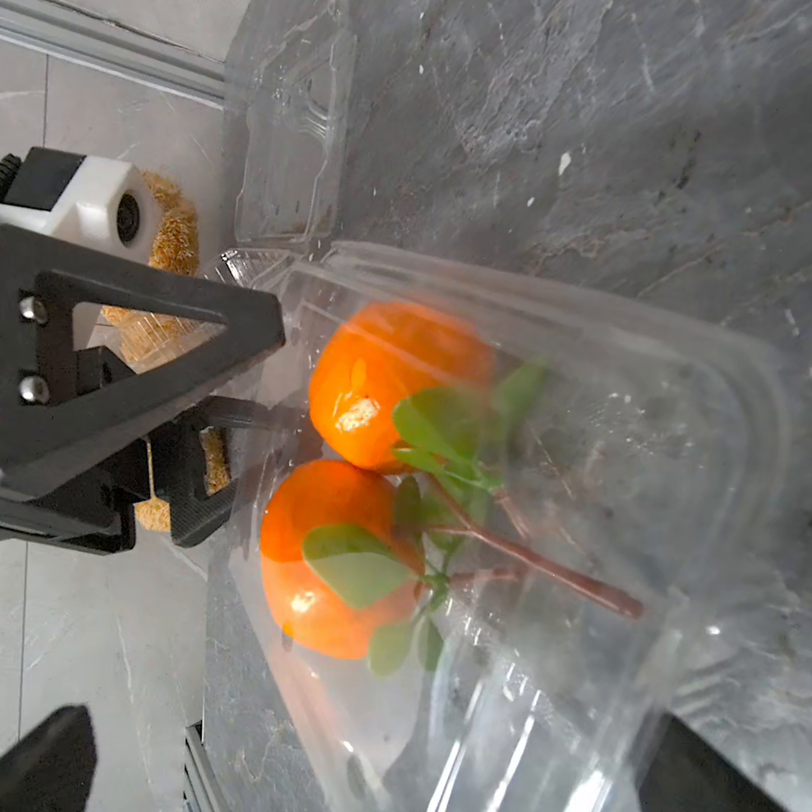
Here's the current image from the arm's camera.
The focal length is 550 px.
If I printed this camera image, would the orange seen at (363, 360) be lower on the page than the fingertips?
No.

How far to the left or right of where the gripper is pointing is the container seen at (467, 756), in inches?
Roughly 1.4 in right for the container seen at (467, 756).

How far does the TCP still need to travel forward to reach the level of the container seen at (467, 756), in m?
About 0.073 m, forward only.

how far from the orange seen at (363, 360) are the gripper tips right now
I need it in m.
Around 0.105 m, I'd say.

